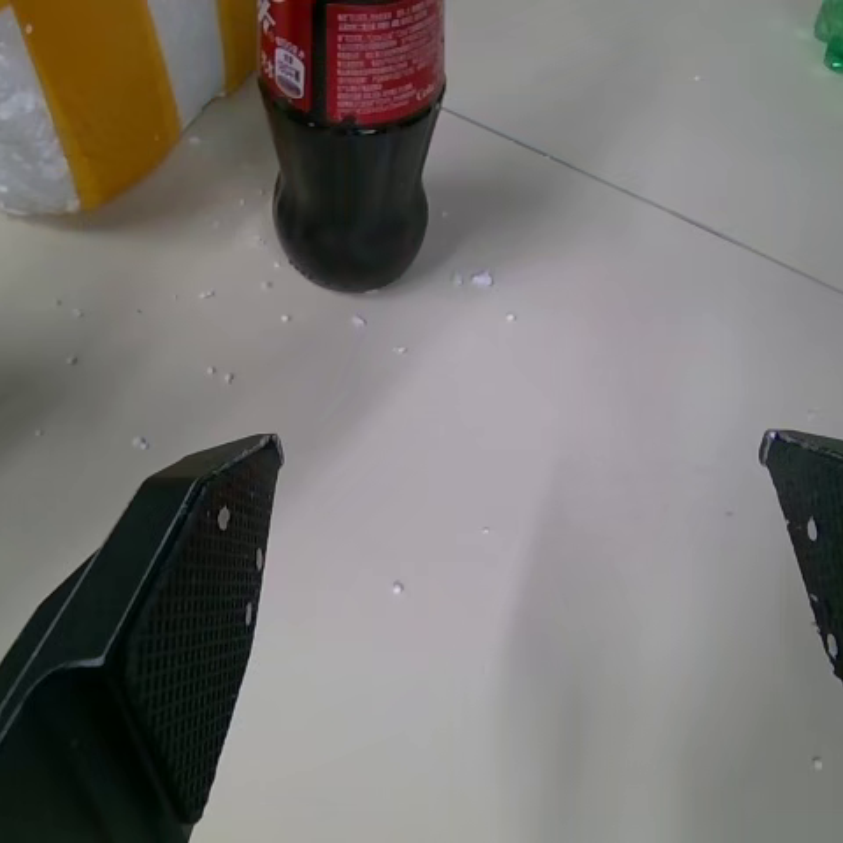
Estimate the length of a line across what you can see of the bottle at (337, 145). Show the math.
Actual size: about 5.0 cm
Opposite edges: (274, 145), (429, 145)
Size in pixels = 429 - 274 = 155 px
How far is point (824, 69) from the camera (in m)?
0.394
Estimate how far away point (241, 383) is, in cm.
24.7
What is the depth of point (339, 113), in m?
0.199
